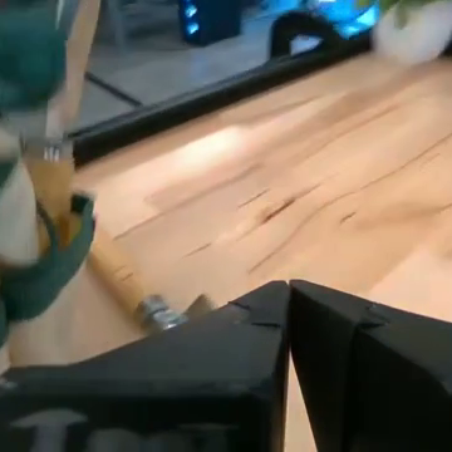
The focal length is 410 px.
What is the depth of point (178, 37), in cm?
352.2
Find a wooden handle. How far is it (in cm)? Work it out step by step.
Position in the image: (111, 264)
Edges: (100, 281), (129, 260)
Size in pixels = sqrt((129 - 100)**2 + (281 - 260)**2) = 36 px
Physical size ~ 2.0 cm
Distance from the camera = focal length * physical size / size in pixels = 410 * 2.0 / 36 = 22.8 cm
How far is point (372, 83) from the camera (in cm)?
42.5
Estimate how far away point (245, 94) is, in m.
0.402
